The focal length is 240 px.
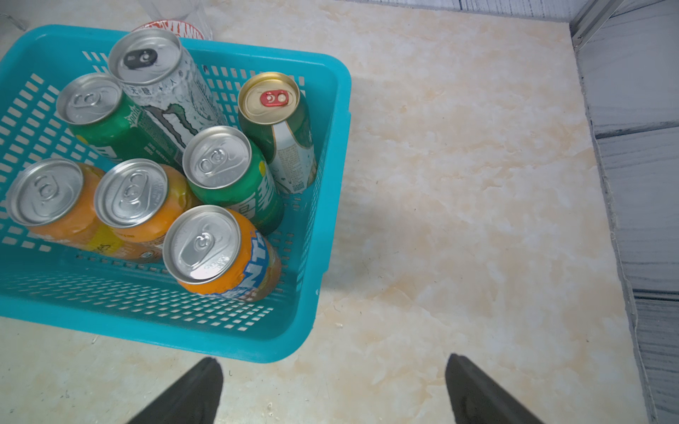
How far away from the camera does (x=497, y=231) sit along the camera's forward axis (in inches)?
11.22

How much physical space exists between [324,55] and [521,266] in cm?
30.4

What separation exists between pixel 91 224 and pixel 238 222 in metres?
0.12

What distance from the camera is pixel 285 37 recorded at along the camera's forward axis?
38.7 cm

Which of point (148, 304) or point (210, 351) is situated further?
point (148, 304)

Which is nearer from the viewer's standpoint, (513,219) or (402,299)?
(402,299)

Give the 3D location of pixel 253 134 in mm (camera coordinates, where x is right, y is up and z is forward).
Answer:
(-72, 73, 207)

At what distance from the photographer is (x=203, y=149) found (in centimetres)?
18.5

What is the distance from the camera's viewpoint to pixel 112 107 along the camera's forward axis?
20.2cm

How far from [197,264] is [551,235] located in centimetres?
37.2

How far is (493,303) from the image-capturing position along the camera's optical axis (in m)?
0.26

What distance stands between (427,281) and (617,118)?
1.193 ft

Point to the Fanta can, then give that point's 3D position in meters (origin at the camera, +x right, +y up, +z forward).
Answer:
[220, 253], at (-0.079, -0.019, 0.165)

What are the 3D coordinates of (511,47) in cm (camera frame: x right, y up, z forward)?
(27.7, 25.9, 37.3)

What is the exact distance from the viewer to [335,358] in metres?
0.25

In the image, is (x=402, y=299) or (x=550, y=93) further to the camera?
(x=550, y=93)

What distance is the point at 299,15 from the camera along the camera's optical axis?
400mm

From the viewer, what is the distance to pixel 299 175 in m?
0.26
